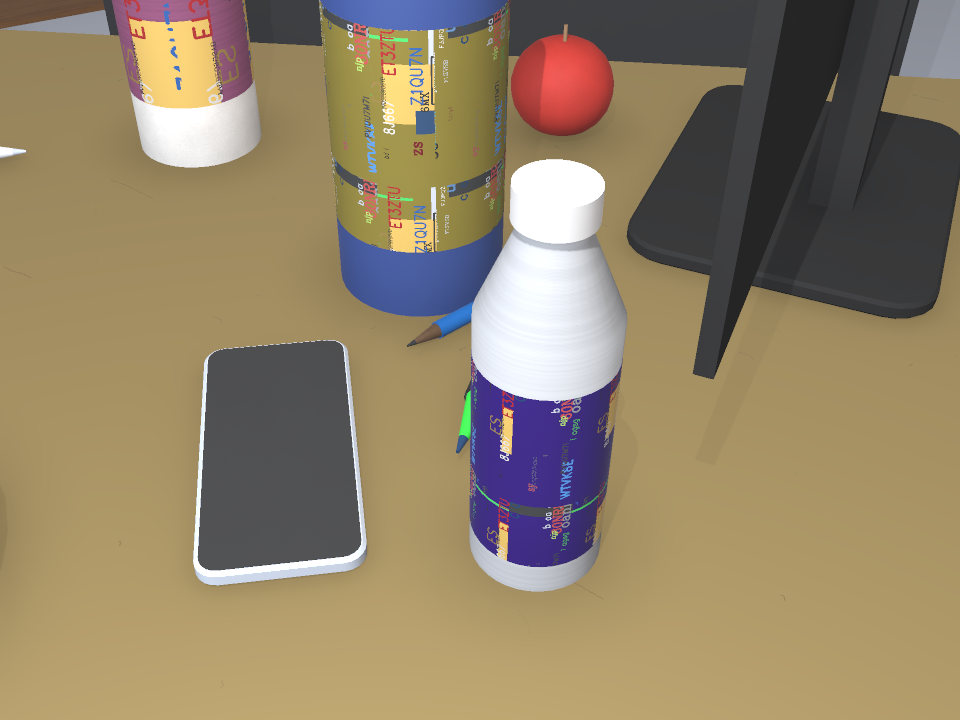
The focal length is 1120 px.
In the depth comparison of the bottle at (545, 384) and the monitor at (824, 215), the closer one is the bottle.
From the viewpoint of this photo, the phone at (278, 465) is 19.1 inches away.
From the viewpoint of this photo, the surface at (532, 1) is 44.5 inches away.
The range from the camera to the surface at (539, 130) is 28.3 inches.
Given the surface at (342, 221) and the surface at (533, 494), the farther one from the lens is the surface at (342, 221).
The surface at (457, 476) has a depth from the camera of 19.4 inches.
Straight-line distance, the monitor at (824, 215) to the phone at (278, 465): 13.8 inches.
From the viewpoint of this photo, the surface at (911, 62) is 90.3 inches away.
